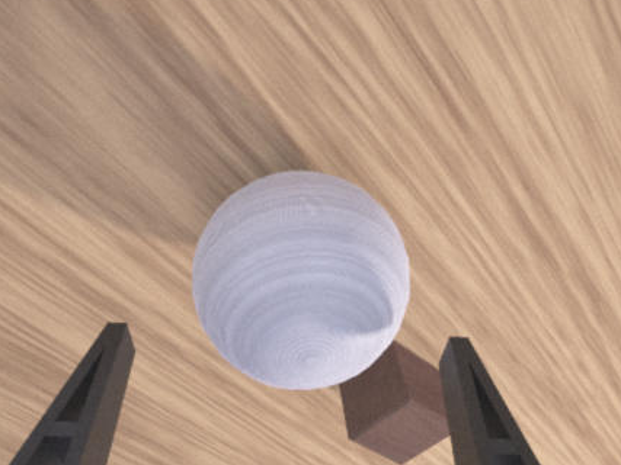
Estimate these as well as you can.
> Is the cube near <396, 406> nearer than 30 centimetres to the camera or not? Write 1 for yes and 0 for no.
1
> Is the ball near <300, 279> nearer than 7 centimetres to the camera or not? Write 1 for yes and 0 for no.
0
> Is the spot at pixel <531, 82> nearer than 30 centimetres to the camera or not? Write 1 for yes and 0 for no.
1
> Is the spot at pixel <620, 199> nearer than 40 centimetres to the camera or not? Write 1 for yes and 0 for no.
1
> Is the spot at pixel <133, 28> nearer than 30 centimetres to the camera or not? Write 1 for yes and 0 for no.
1
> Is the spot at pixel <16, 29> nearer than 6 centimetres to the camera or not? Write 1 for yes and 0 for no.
0
